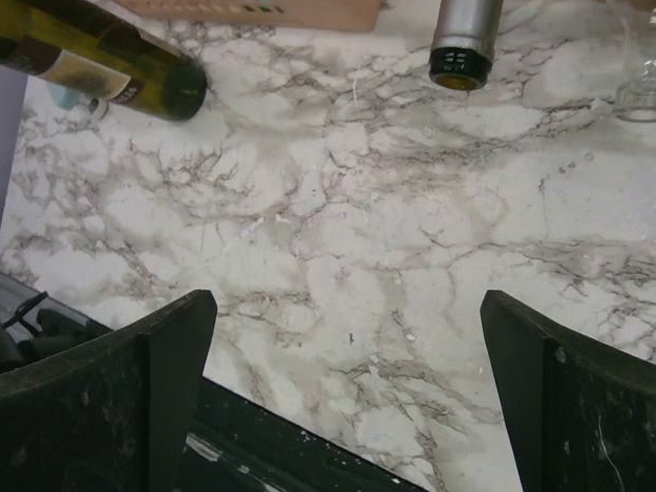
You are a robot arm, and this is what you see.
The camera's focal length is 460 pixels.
Prompt: How far does the arm still need to advance before the fingertips are even with the green Primitivo wine bottle at (37,29)?
Response: It's 10.0 inches.

Prompt: Operator question: is the green Primitivo wine bottle at (37,29) to the gripper's left in this view? (yes/no)
Response: yes

